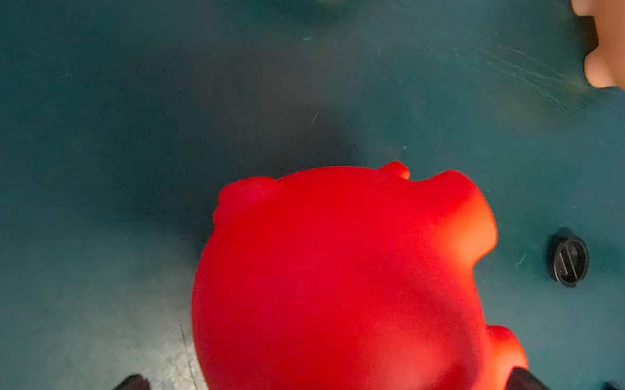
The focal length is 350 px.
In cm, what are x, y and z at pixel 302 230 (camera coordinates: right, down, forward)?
(-0.3, 0.9, 10.3)

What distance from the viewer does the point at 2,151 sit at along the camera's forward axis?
143 millimetres

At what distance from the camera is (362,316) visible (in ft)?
0.300

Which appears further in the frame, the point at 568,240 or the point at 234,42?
the point at 568,240

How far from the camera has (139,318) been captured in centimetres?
16.6

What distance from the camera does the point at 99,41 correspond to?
148 millimetres

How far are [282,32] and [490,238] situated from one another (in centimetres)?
12.9

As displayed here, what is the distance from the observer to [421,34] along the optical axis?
196 mm

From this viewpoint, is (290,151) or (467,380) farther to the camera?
(290,151)

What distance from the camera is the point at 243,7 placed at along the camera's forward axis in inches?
6.46

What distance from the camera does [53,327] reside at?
15.6 centimetres

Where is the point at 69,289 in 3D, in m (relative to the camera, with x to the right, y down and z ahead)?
(-0.102, 0.036, 0.156)

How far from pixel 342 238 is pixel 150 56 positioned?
119 millimetres

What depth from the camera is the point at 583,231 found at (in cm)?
25.6

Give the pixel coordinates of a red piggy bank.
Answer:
(343,301)

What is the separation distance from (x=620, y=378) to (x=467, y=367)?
298mm

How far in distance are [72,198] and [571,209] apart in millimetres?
305

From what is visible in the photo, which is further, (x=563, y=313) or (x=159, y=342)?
(x=563, y=313)
